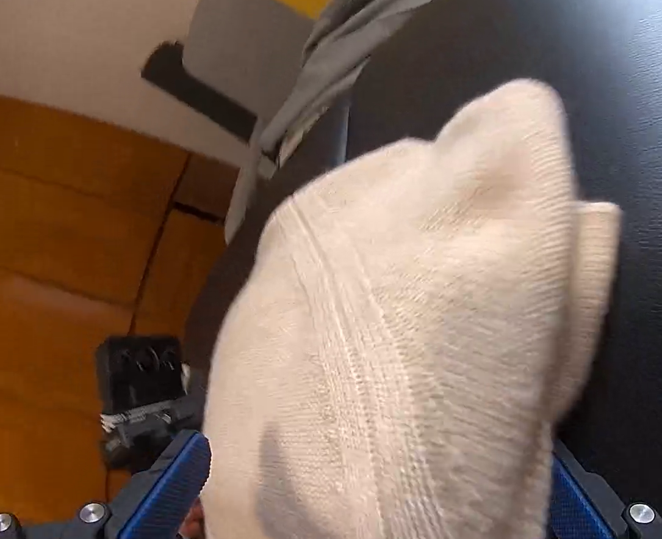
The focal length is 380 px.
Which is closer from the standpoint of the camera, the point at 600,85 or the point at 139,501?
the point at 139,501

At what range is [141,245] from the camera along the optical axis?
1.294 metres

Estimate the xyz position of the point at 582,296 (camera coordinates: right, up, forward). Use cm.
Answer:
(7.6, -0.6, 9.6)

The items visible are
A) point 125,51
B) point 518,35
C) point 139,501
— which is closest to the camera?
point 139,501

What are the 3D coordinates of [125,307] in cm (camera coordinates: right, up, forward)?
(-71.9, -10.8, 117.1)

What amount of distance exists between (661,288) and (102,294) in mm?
1389

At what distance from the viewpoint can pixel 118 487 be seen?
89.9 cm

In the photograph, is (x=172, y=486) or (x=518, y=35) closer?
(x=172, y=486)

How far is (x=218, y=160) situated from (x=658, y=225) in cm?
174.2

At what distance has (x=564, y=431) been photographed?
0.098 m

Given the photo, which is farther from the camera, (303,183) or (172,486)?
(303,183)

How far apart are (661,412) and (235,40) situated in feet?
3.746

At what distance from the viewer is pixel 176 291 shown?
4.264ft

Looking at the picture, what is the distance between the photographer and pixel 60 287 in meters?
1.053

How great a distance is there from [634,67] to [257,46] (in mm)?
1012

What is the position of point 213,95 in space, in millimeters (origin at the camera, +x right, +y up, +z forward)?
(-395, 589, 1121)

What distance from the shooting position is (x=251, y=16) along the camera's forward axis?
2.710 feet

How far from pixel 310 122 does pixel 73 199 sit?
1.026 metres

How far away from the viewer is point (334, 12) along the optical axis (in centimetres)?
70.0

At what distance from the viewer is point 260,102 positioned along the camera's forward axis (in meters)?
1.059

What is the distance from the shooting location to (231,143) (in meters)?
1.578

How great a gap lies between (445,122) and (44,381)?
4.187 ft

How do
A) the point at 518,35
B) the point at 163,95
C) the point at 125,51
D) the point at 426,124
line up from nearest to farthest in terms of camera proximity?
the point at 518,35, the point at 426,124, the point at 125,51, the point at 163,95
